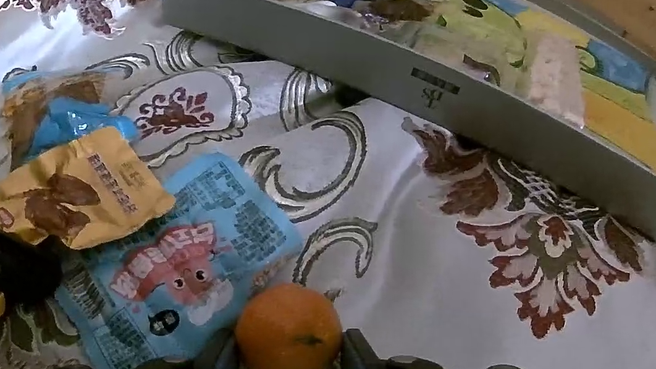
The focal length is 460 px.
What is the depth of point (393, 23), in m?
0.232
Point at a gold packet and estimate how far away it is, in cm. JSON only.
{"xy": [87, 192], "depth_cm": 17.0}
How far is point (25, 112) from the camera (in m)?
0.198
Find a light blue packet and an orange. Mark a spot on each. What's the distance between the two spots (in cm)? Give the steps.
Light blue packet: at (146, 295), depth ≈ 15.7 cm
Orange: at (290, 332), depth ≈ 13.2 cm
Difference in the image plane ≈ 5.1 cm
Depth difference = 15.7 - 13.2 = 2.5 cm
Total distance = √(difference in the image plane² + depth difference²) = √(5.1² + 2.5²) = 5.7 cm
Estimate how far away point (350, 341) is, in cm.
12.6
